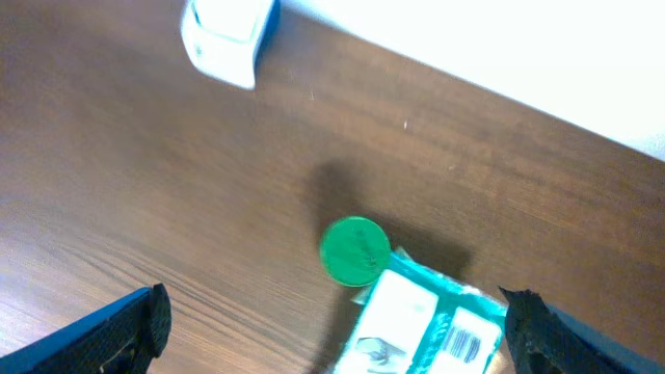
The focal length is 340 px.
shift to point the gripper at the white box-shaped barcode scanner - 0.13 metres to the left, then 0.08 metres up
